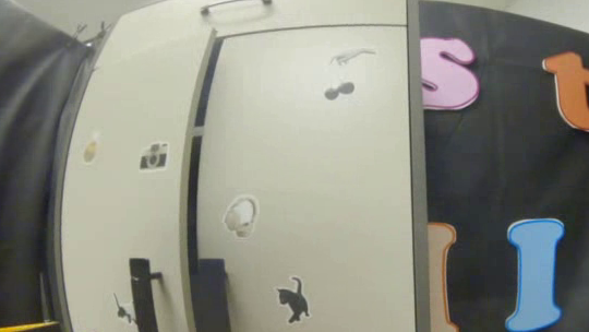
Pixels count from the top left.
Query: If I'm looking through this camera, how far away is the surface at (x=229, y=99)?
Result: 44.7 centimeters
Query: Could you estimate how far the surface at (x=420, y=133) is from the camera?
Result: 38.6 centimeters
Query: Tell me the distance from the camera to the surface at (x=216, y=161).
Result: 42.7 centimeters
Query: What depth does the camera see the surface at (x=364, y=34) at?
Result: 44.0 centimeters
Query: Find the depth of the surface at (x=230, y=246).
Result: 39.7 centimeters
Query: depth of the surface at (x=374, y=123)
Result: 40.1 centimeters
